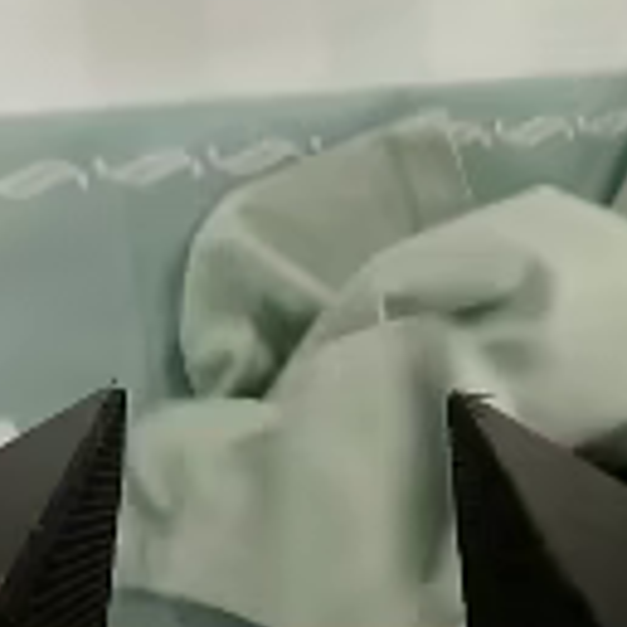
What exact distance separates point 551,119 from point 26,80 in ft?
0.589

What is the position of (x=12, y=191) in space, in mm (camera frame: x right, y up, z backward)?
(-82, 33, -316)

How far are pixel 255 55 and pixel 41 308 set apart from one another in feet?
0.326

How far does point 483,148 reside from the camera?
38.5 cm

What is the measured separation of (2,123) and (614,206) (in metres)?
0.214

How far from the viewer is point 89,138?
0.325 m

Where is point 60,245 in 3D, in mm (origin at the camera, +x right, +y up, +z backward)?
(-70, 19, -322)

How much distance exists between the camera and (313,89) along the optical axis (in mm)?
357

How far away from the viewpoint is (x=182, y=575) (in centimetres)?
32.4

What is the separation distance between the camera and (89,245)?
1.067 feet

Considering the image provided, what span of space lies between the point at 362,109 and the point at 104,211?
90 millimetres

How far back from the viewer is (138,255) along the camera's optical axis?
13.06 inches

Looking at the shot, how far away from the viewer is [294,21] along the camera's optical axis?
35.4 cm

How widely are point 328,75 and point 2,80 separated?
100mm

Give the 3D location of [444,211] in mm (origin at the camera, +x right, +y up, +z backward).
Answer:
(43, 33, -379)

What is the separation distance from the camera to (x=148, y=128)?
0.333m

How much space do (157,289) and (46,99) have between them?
62 millimetres

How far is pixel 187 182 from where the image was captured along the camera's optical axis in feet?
1.109
